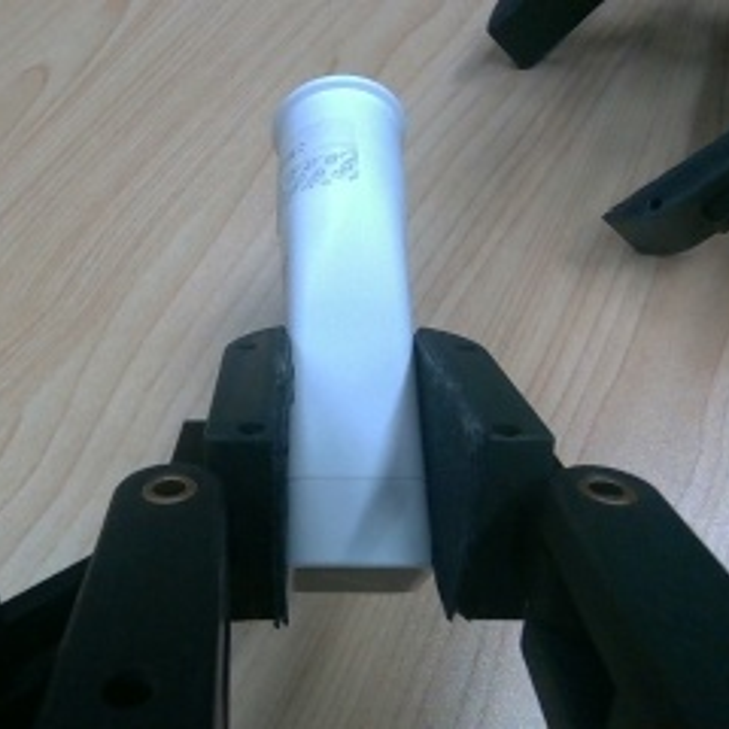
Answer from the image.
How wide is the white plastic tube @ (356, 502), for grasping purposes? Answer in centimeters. I'd estimate 1.7 centimeters.
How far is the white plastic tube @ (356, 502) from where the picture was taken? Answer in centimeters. It's roughly 8.3 centimeters from the lens.
